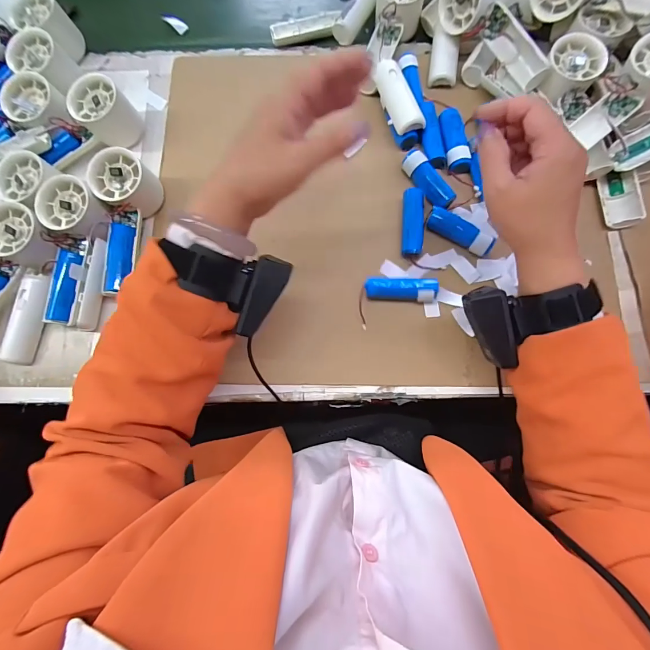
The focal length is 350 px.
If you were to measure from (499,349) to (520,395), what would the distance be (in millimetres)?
48

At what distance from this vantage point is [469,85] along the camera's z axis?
0.426 m

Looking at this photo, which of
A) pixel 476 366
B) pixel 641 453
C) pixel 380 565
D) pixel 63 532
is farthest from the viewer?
pixel 476 366

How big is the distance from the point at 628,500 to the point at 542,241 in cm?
20.0

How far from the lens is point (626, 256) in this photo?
37.7cm

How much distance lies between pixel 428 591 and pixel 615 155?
44.2 cm

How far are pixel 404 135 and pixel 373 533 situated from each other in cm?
39.6

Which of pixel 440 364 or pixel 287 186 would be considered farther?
pixel 440 364

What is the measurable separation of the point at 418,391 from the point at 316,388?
10.5 cm

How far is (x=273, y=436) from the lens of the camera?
0.345 meters

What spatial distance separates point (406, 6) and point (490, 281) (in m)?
0.351

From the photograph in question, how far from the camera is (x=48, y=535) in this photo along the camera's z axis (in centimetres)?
19.9

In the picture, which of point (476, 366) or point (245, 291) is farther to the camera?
point (476, 366)

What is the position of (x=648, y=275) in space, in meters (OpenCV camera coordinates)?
(0.341, -0.053, 0.368)

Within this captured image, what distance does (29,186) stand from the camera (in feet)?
1.204

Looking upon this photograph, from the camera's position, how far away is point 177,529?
20.0 centimetres

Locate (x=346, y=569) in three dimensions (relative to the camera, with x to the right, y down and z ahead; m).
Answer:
(0.014, 0.157, 0.225)

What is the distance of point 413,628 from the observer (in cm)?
18.9

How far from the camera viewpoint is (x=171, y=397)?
0.878ft

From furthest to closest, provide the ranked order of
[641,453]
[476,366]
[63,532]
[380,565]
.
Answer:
[476,366] > [641,453] > [380,565] > [63,532]

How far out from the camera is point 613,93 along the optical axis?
1.170 ft

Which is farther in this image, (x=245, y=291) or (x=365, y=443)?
(x=365, y=443)

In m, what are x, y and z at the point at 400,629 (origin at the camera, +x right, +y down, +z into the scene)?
(0.041, 0.163, 0.187)
